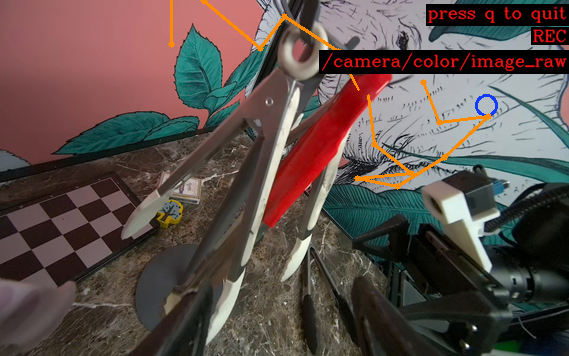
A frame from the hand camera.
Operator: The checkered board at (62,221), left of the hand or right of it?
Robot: left
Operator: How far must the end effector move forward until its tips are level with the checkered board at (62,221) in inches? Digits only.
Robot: 7.0
